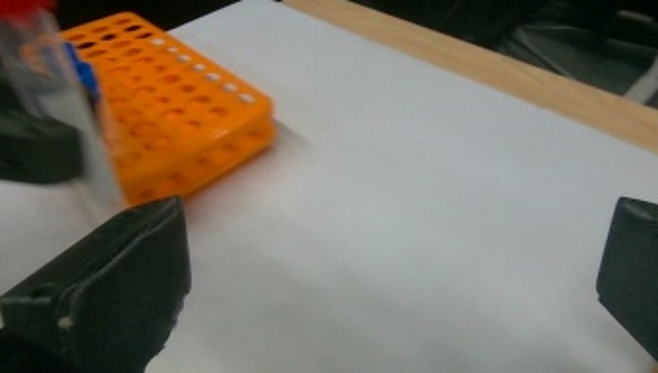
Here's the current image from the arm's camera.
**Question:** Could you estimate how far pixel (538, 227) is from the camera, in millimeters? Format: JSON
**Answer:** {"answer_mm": 270}

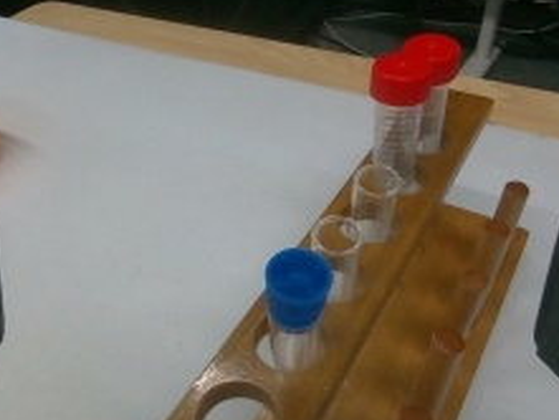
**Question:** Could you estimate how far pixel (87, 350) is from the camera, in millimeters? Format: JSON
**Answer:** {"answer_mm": 264}

